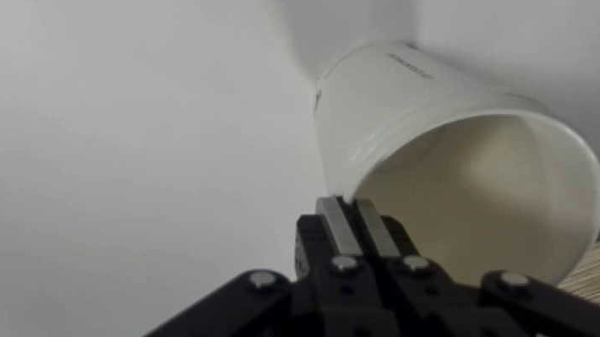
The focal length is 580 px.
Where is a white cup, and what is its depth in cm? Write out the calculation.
Pixel: (452, 176)
Edge pixels: (322, 71), (585, 252)
Apparent size = √((585 - 322)² + (252 - 71)²) = 319 px
True size ≈ 12.9 cm
Distance from the camera = focal length · true size / apparent size = 580 · 12.9 / 319 = 23.5 cm
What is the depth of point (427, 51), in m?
0.26
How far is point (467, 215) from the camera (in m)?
0.23
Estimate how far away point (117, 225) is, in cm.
30.7
